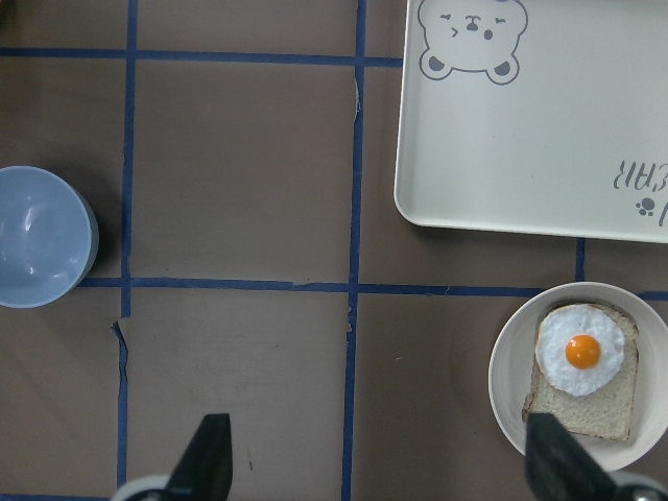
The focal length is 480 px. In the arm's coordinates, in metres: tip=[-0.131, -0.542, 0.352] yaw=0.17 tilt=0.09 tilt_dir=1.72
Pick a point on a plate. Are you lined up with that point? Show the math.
Plate: at (511, 362)
Spot straight below the gripper: (348, 301)
Offset right in the image ≈ 0.171 m
Offset up in the image ≈ -0.065 m
Image right, in the arm's axes = (cos(yaw), sin(yaw)) = (cos(0.17), sin(0.17)) = (0.986, 0.169)
Image up, in the arm's axes = (-sin(yaw), cos(yaw)) = (-0.169, 0.986)
Move = offset right × image right + offset up × image up = 0.171 × (0.986, 0.169) + (-0.065) × (-0.169, 0.986) = (0.180, -0.035) m
Target = tip + move = (-0.131, -0.542) + (0.180, -0.035) = (0.049, -0.577) m
Length of the move = √(0.180² + (-0.035)²) = 0.183 m
Lined up (within 0.02 m)? 0.183 ≥ 0.02, so no
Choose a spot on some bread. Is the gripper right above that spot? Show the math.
Bread: at (599, 414)
Spot straight below the gripper: (348, 301)
Offset right in the image ≈ 0.258 m
Offset up in the image ≈ -0.117 m
Image right, in the arm's axes = (cos(yaw), sin(yaw)) = (cos(0.17), sin(0.17)) = (0.986, 0.169)
Image up, in the arm's axes = (-sin(yaw), cos(yaw)) = (-0.169, 0.986)
Move = offset right × image right + offset up × image up = 0.258 × (0.986, 0.169) + (-0.117) × (-0.169, 0.986) = (0.274, -0.072) m
Target = tip + move = (-0.131, -0.542) + (0.274, -0.072) = (0.143, -0.614) m
Length of the move = √(0.274² + (-0.072)²) = 0.283 m
Lined up (within 0.02 m)? 0.283 ≥ 0.02, so no
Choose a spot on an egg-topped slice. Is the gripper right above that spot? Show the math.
Egg-topped slice: at (580, 341)
Spot straight below the gripper: (348, 301)
Offset right in the image ≈ 0.231 m
Offset up in the image ≈ -0.039 m
Image right, in the arm's axes = (cos(yaw), sin(yaw)) = (cos(0.17), sin(0.17)) = (0.986, 0.169)
Image up, in the arm's axes = (-sin(yaw), cos(yaw)) = (-0.169, 0.986)
Move = offset right × image right + offset up × image up = 0.231 × (0.986, 0.169) + (-0.039) × (-0.169, 0.986) = (0.234, 0.001) m
Target = tip + move = (-0.131, -0.542) + (0.234, 0.001) = (0.103, -0.541) m
Length of the move = √(0.234² + 0.001²) = 0.234 m
Lined up (within 0.02 m)? 0.234 ≥ 0.02, so no
